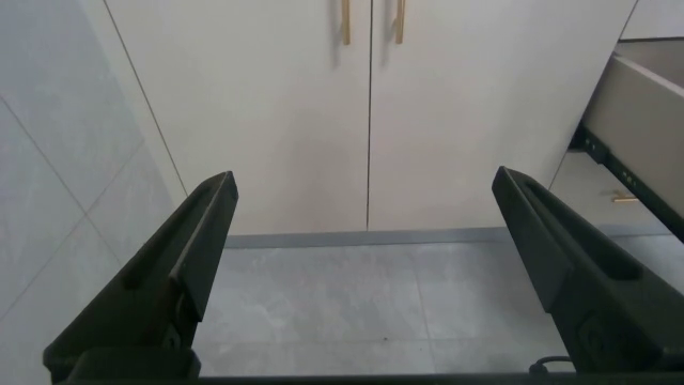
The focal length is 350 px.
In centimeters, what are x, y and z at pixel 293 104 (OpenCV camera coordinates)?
(-8.4, -16.7, 64.1)

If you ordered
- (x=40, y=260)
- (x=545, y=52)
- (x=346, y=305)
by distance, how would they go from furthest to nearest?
(x=346, y=305), (x=545, y=52), (x=40, y=260)

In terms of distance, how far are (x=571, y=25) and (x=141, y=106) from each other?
745mm

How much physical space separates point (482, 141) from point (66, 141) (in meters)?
0.707

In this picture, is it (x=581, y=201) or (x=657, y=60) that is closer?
(x=657, y=60)

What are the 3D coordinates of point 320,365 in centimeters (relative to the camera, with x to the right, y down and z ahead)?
(-4.3, 38.1, 78.1)

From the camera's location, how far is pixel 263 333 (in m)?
0.847

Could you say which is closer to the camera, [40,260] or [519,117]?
[40,260]

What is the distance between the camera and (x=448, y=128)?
67.8cm

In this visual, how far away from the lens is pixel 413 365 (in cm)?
77.2

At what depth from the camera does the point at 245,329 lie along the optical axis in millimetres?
854

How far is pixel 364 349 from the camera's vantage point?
2.643 ft

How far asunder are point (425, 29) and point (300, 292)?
2.236 feet

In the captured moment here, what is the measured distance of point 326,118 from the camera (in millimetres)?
661

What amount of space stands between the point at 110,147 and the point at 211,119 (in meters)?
0.173

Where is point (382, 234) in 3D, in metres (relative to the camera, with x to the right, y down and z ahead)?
(0.121, 0.111, 0.988)

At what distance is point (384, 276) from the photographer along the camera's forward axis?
0.940m

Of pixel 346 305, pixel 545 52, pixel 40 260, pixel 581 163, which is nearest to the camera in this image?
pixel 40 260

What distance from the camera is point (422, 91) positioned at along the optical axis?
24.54 inches

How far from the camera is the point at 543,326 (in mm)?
819

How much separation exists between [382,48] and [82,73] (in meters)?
0.464

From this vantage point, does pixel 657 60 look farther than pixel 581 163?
No

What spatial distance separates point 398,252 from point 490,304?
26.7cm
